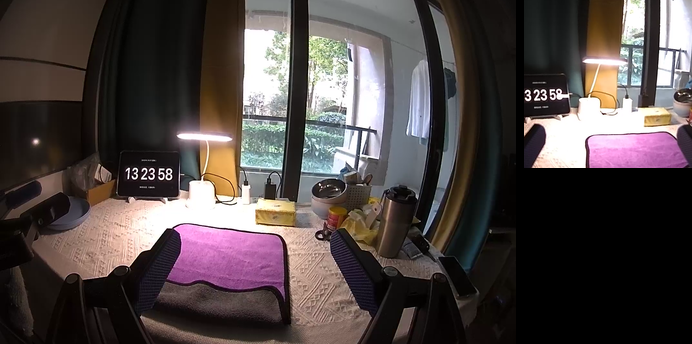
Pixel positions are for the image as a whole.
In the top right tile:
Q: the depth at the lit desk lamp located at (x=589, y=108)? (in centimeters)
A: Depth: 65.6 cm.
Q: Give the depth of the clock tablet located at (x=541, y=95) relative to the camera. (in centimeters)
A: It's 61.2 cm away.
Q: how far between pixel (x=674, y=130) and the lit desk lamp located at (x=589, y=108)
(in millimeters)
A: About 356 mm, straight-line.
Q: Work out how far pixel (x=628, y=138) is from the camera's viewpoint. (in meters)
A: Its depth is about 0.504 m.
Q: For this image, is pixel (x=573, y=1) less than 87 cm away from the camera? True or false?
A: True
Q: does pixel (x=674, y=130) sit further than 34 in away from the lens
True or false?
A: False
